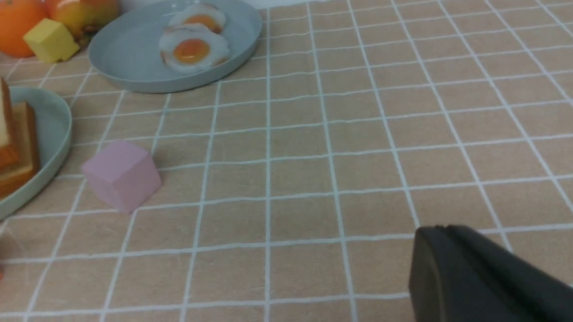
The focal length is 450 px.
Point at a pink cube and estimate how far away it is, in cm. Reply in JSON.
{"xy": [120, 171], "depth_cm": 30.6}
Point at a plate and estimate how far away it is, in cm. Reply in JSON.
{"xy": [124, 57], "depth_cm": 48.9}
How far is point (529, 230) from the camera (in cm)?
27.3
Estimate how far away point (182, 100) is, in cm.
42.4
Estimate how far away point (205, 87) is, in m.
0.435
